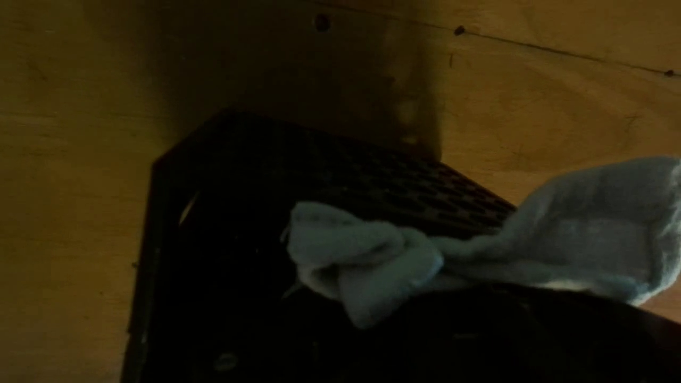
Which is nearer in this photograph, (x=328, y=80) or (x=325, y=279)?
(x=325, y=279)

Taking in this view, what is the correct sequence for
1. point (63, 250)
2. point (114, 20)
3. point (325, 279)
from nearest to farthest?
point (325, 279) < point (114, 20) < point (63, 250)

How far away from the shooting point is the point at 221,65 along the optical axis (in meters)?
0.209

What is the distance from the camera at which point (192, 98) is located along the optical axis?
0.696 ft

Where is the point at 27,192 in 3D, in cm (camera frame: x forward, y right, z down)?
(21.7, -17.5, -0.1)

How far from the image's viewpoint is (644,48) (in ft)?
0.781

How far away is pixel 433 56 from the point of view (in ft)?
0.729

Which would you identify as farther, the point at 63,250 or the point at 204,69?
the point at 63,250

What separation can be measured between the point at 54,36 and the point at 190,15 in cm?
6.7

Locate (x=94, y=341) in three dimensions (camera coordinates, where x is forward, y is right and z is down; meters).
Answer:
(0.253, -0.160, 0.096)

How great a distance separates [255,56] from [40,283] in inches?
7.38

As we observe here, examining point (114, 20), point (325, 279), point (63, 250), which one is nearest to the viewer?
point (325, 279)

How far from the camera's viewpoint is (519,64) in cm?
23.0

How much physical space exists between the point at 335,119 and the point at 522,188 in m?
0.133

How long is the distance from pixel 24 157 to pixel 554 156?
1.023 ft

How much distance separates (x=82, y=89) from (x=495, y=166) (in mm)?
241

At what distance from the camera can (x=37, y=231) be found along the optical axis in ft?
0.736

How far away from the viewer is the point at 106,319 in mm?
249

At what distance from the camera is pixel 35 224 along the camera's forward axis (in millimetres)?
223

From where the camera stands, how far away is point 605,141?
0.256 meters

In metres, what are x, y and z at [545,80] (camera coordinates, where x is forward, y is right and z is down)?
(0.236, 0.123, -0.069)

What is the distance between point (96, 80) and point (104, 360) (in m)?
0.180

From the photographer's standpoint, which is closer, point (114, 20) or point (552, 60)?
point (114, 20)
